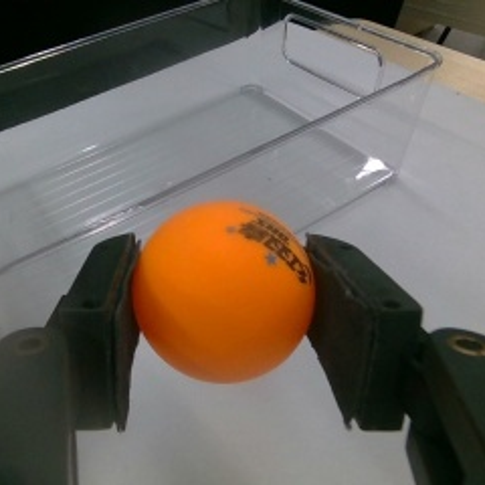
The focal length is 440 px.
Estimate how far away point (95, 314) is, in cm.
7.1
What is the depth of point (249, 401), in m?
0.19
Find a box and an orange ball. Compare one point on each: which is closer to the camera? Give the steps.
Box: at (245, 100), depth ≈ 34.9 cm
Orange ball: at (221, 277), depth ≈ 7.9 cm
Depths: 7.9 < 34.9
Closer to the camera: orange ball
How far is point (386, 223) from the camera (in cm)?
25.0
